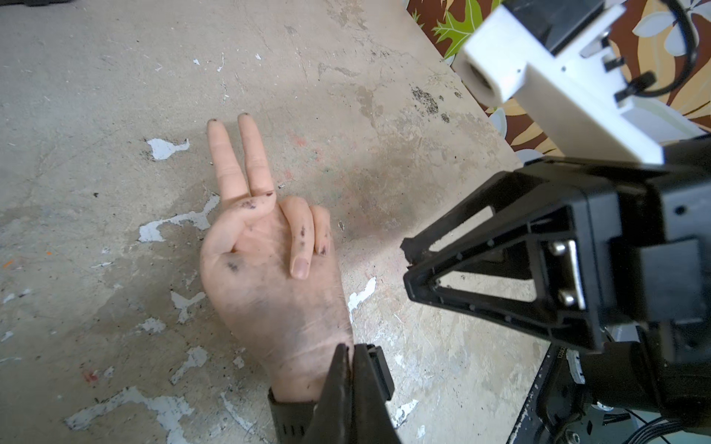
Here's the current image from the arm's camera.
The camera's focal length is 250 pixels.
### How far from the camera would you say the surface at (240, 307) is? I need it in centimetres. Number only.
13.1

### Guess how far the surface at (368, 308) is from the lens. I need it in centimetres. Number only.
23.7

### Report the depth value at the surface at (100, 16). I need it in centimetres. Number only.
24.2

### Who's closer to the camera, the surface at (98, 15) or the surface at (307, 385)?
surface at (307, 385)

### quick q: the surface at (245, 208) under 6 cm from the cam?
No

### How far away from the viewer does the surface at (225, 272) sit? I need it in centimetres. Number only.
13.1

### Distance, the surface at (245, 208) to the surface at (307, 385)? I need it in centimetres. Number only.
9.7

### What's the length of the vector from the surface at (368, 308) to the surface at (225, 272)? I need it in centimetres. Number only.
14.4

